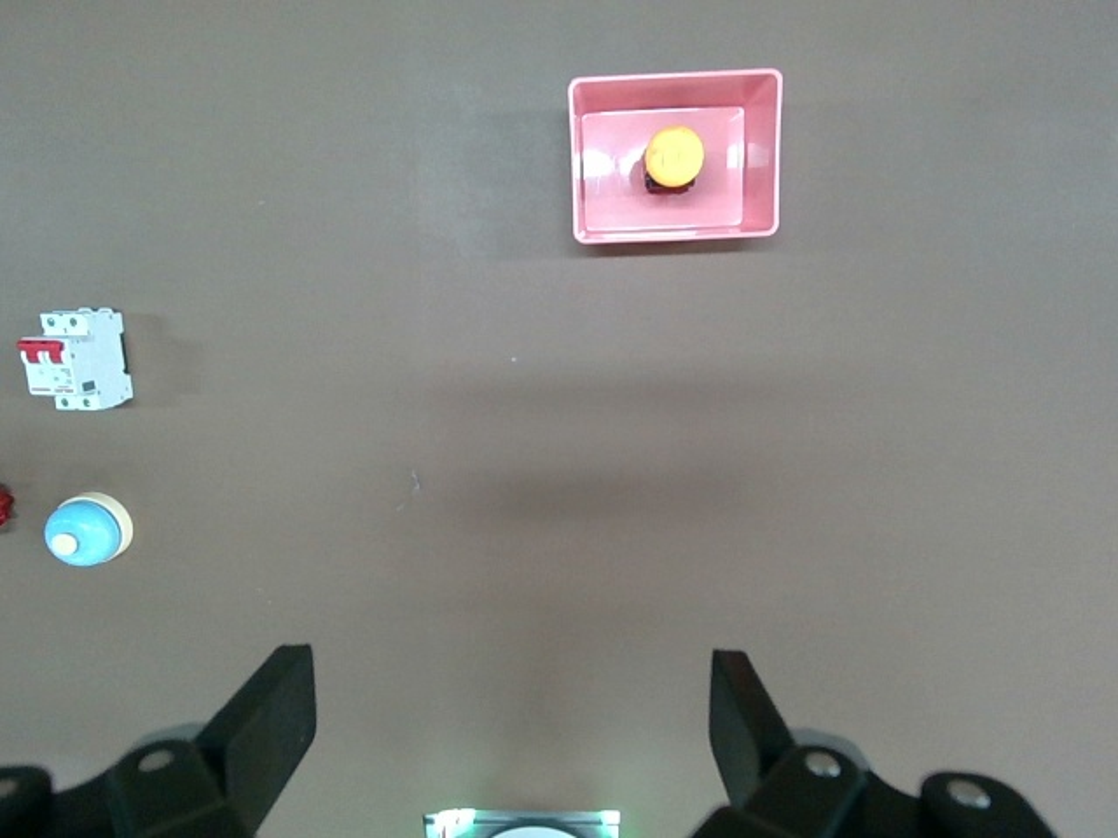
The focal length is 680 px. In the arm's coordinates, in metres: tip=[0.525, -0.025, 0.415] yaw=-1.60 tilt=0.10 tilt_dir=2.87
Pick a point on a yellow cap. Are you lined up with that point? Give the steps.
Yellow cap: at (673, 156)
Spot straight below the gripper: (557, 388)
Gap right in the image ~ 0.081 m
Gap up in the image ~ 0.171 m
Image right, in the arm's axes = (cos(yaw), sin(yaw)) = (cos(-1.60), sin(-1.60)) = (-0.029, -1.000)
Image up, in the arm's axes = (-sin(yaw), cos(yaw)) = (1.000, -0.029)
Move = gap right * image right + gap up * image up = 0.081 * (-0.029, -1.000) + 0.171 * (1.000, -0.029) = (0.169, -0.086) m
Goal = tip + move = (0.525, -0.025) + (0.169, -0.086) = (0.694, -0.111) m
Length of the move = sqrt(0.169**2 + (-0.086)**2) = 0.190 m
Lined up (within 0.02 m)? 0.190 >= 0.02, so no
